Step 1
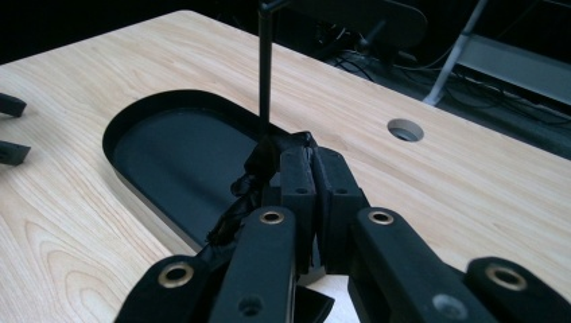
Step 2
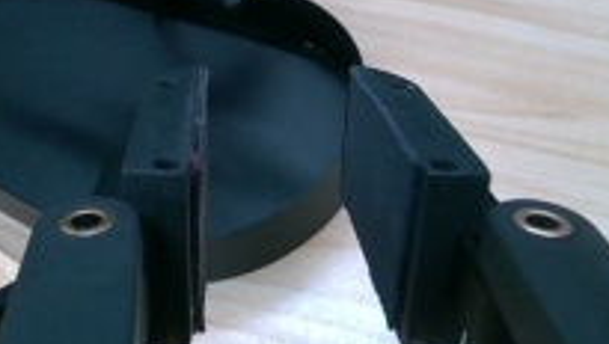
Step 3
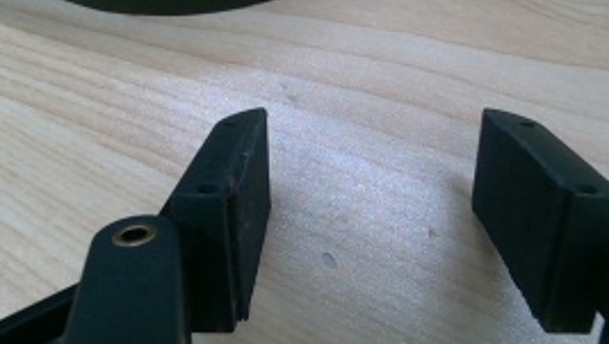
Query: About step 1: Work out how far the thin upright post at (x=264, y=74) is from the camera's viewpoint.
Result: Around 28.0cm.
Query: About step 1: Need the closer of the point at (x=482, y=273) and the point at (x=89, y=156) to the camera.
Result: The point at (x=482, y=273) sits closer.
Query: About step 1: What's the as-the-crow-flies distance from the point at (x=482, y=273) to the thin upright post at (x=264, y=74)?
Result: I get 25.4cm.
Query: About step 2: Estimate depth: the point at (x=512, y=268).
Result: Roughly 6.8cm.
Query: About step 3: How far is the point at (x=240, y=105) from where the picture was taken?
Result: I'd say 12.2cm.
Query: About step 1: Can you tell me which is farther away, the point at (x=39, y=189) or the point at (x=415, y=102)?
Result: I'd go with the point at (x=415, y=102).
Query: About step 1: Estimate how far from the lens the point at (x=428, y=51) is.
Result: 174.3cm.
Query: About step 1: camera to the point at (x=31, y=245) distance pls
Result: 25.4cm from the camera.
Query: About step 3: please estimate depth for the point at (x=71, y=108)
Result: Somewhere near 12.5cm.
